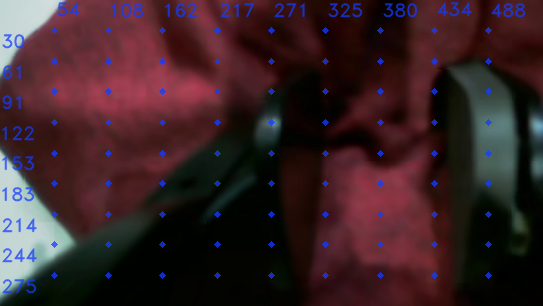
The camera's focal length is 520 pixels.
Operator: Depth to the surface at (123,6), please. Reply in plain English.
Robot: The surface at (123,6) has a depth from the camera of 12.9 cm.
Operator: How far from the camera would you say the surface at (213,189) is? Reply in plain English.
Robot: The distance from the camera to the surface at (213,189) is 8.8 cm.
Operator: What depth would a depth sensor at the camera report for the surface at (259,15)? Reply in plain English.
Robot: The surface at (259,15) has a depth from the camera of 11.8 cm.
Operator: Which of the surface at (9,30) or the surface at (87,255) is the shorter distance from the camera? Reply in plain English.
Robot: In this photo, of the surface at (9,30) and the surface at (87,255), the one closer to the camera is the surface at (87,255).
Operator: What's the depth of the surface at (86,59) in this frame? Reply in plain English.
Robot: Seen from the camera, the surface at (86,59) lies at a depth of 12.9 cm.
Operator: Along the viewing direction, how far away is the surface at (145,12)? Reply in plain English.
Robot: Relative to the camera, the surface at (145,12) sits at a depth of 12.9 cm.
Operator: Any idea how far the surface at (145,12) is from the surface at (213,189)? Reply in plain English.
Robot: The vector from the surface at (145,12) to the surface at (213,189) has a length of 5.9 cm.
